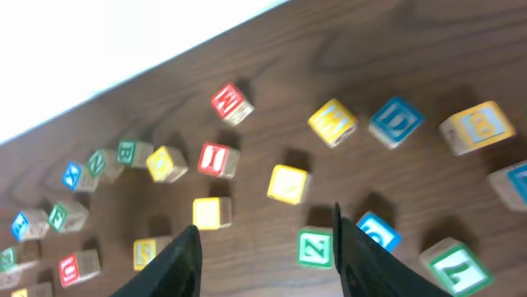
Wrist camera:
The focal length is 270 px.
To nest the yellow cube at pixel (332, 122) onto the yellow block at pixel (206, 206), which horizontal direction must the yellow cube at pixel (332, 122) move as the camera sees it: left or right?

Left

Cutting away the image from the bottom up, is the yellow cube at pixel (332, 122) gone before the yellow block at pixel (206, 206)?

No

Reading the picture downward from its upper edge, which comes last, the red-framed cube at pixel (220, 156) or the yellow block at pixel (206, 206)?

The yellow block

